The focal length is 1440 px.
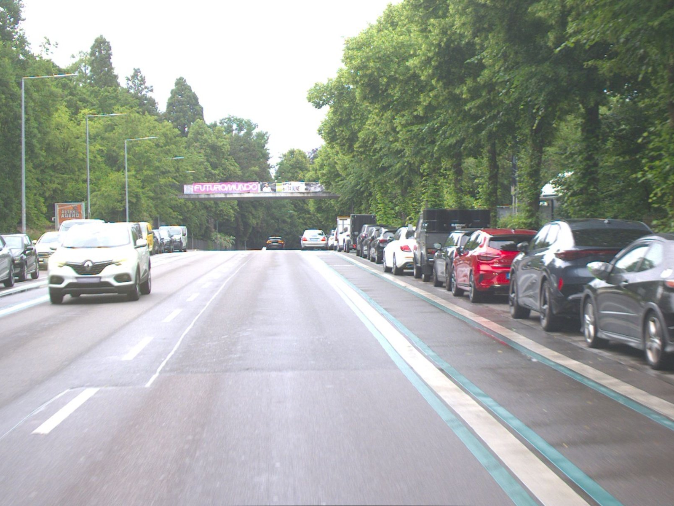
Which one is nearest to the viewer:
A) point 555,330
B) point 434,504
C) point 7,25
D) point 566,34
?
point 434,504

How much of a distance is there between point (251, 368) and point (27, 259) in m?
25.0

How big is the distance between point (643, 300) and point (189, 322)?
8.38 m

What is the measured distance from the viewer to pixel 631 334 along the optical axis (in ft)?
54.4

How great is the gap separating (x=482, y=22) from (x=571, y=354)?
17.7 metres

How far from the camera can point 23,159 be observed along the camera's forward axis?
251 feet

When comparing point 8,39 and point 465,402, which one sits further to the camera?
point 8,39

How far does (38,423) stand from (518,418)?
12.4 ft

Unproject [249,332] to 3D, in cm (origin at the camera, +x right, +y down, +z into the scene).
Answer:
(-122, 110, 2018)

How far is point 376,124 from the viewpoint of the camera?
79.7m

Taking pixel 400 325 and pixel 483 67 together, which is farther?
pixel 483 67

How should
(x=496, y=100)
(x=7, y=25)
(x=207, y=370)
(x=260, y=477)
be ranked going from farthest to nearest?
(x=7, y=25)
(x=496, y=100)
(x=207, y=370)
(x=260, y=477)

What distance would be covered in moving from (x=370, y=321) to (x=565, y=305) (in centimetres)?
361

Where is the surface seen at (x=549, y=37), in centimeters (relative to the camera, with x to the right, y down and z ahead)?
(552, -555, 3748)

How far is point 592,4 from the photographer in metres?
29.1

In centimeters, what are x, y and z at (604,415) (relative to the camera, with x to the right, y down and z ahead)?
(213, 129, 1152)

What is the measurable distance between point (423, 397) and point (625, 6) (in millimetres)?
15030

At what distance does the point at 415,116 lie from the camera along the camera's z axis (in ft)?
191

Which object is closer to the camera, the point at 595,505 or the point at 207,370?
the point at 595,505

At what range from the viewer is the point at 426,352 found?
56.6 ft

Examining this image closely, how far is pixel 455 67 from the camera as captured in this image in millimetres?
39833

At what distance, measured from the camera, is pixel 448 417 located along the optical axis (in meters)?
11.4

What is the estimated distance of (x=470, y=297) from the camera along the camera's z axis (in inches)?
1130
